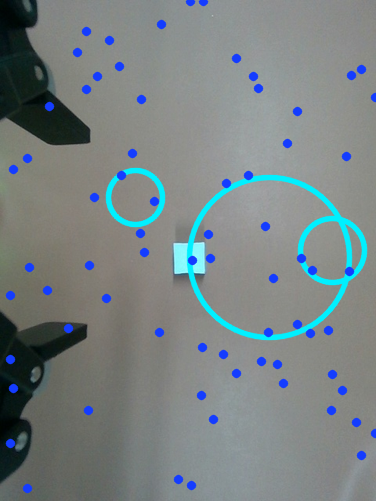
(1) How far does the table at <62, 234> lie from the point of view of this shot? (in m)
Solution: 0.674
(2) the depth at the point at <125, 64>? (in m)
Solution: 0.665
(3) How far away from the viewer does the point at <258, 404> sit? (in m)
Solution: 0.625
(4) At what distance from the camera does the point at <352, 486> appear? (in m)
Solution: 0.604
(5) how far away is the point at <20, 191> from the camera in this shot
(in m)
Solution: 0.685
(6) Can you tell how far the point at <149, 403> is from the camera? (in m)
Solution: 0.648
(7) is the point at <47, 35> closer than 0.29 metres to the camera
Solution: No
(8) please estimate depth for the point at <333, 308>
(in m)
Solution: 0.613
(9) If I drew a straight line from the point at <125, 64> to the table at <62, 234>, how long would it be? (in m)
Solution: 0.401
